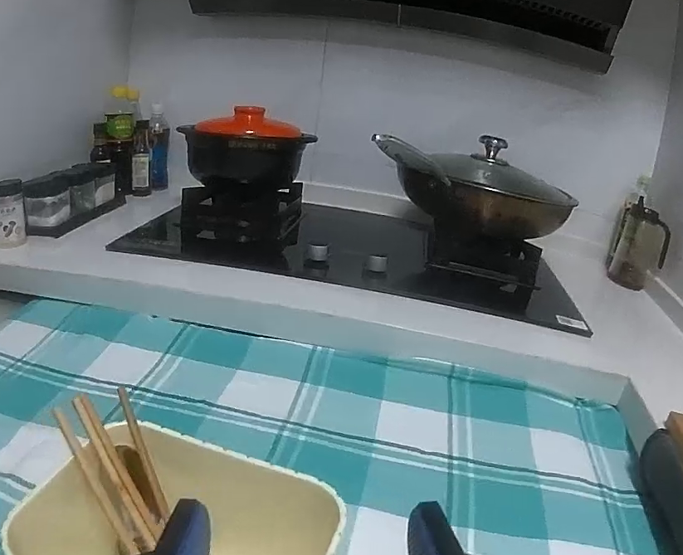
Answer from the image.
Seen from the camera, point (519,310) lies at a depth of 0.712 m.
The cream box located at (282,508) is at a depth of 0.276 m.
The depth of point (143,432) is 0.286 m.
The range offset of point (344,490) beyond point (235,538) is 0.117 m.
The estimated depth of point (53,391) from the camera is 0.482 m.
From where the picture was taken, point (581,222) is about 1.089 m away.
Point (421,284) is at a depth of 0.747 m.
